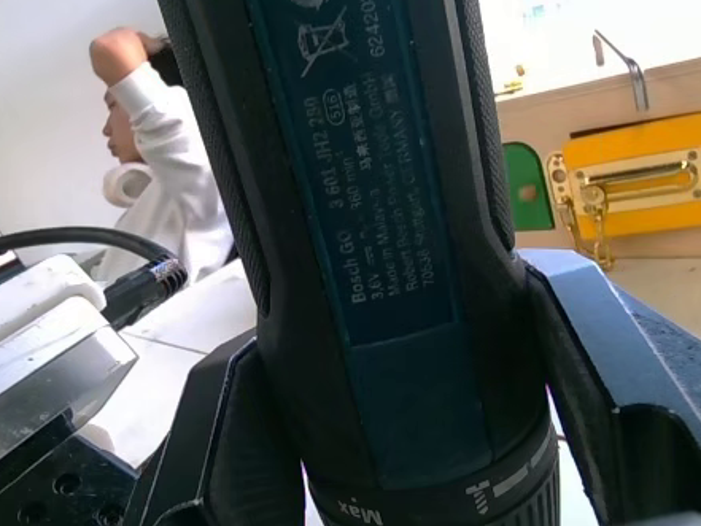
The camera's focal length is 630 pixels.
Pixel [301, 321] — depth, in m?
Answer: 0.07
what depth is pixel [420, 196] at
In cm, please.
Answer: 7
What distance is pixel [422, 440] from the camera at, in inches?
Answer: 3
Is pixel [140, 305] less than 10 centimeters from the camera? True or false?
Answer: False
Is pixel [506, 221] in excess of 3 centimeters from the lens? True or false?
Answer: True
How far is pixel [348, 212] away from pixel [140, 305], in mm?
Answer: 100
